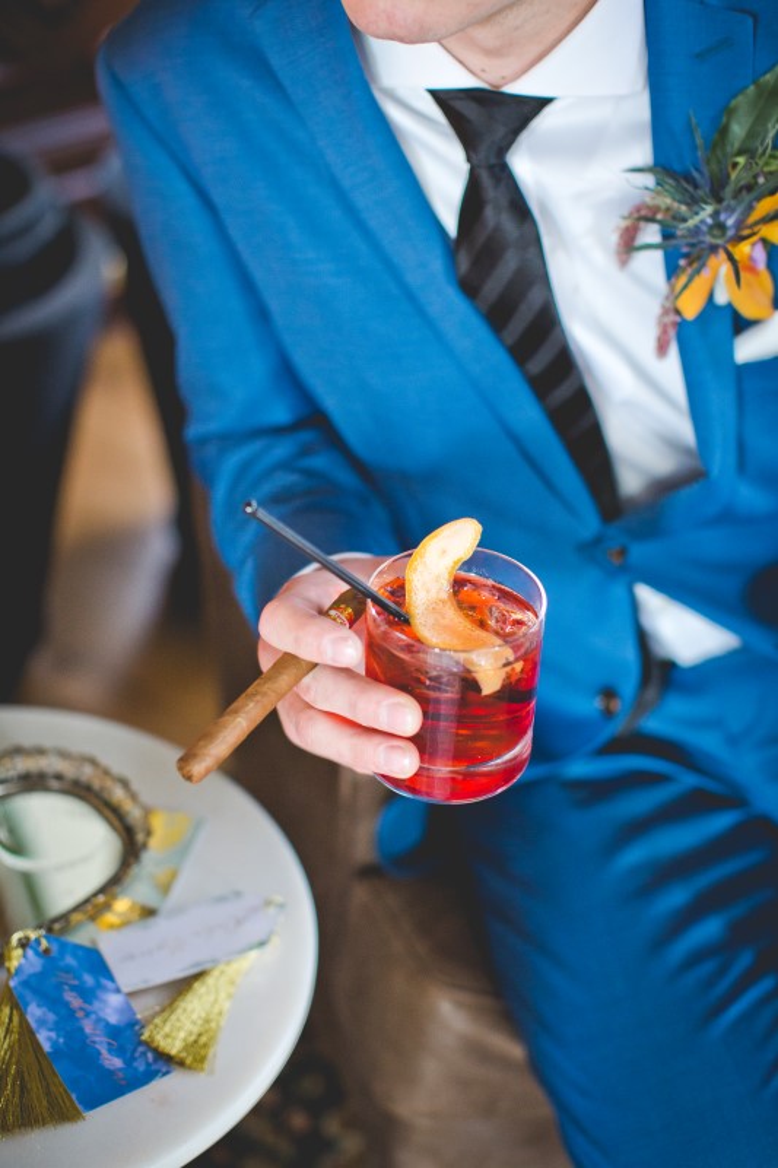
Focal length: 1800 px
(1) closer one? the blue place card at (83, 1022) / pixel (377, 460)
Solution: the blue place card at (83, 1022)
(2) In this picture, how far from the camera is the orange peel garnish at (444, 605)? Write numbers in words.
Solution: eight hundred eighty-eight millimetres
(3) Work out whether the cigar at (257, 701) or pixel (156, 774) is the more distant one.
Solution: pixel (156, 774)
(4) dist the cigar at (257, 701) to the blue place card at (83, 1022)? Write numbers in words.
Solution: two hundred thirty-three millimetres
(5) Estimate depth: pixel (775, 682). Write numbers in words.
Solution: one thousand one hundred sixty millimetres
(6) In the actual world, the orange peel garnish at (444, 605) is how far from pixel (156, 774)? Write numbers in words.
Solution: three hundred thirty-seven millimetres
(7) depth of pixel (238, 270)
Write numbers in words.
Solution: one thousand one hundred sixty-one millimetres
(8) Find the distance between pixel (775, 682) and pixel (238, 270). Write numbers in words.
Solution: four hundred thirty-six millimetres
